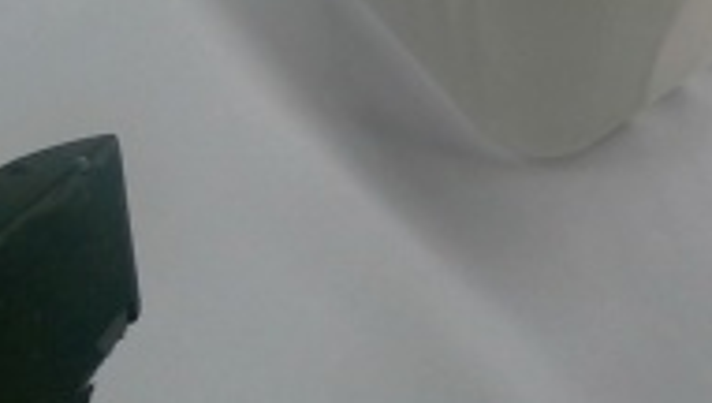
**Any idea how far the surface at (322, 382) is from the surface at (527, 162)?**
Approx. 78 millimetres

**Of the two, the surface at (35, 203) and the surface at (322, 382), which one is farther back?**
The surface at (322, 382)

**depth of the surface at (225, 285)**
Approx. 211 millimetres

**What's the camera's distance to the surface at (363, 248)?**
Approx. 211 millimetres

